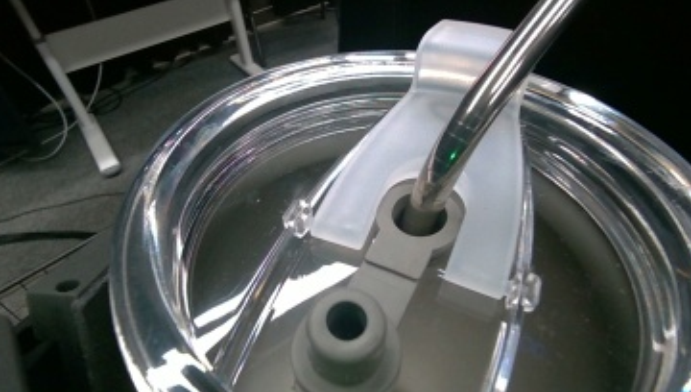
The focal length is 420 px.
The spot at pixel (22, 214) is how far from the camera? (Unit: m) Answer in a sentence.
I'd estimate 1.40m.
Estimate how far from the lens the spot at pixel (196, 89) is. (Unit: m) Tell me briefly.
About 1.92m.
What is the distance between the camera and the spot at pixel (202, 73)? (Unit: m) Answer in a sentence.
That's 2.03m.
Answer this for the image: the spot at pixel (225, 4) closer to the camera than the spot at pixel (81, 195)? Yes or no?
No
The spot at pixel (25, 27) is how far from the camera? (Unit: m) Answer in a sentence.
That's 1.50m.
